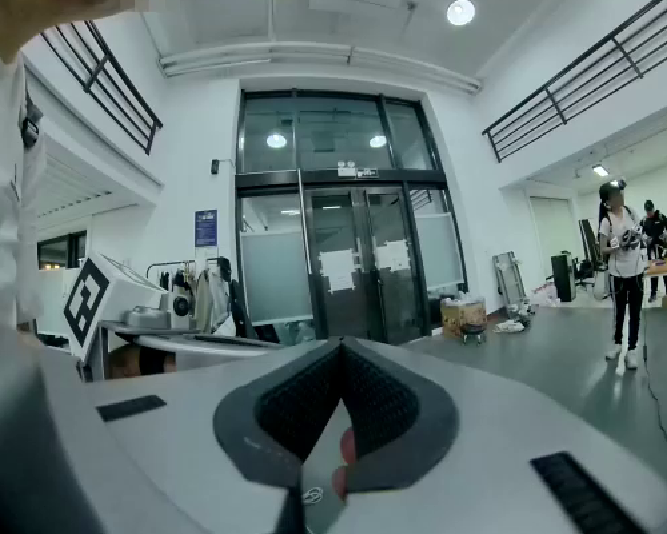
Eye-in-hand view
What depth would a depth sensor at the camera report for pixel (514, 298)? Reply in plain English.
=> Depth: 2.87 m.
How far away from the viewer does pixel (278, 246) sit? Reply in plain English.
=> Estimated at 2.73 m.
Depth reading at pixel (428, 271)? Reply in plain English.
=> Its depth is about 3.11 m.
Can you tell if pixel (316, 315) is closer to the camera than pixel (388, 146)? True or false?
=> true
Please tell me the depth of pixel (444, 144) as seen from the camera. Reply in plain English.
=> Close to 2.99 m.
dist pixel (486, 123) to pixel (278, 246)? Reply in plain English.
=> About 5.02 m.
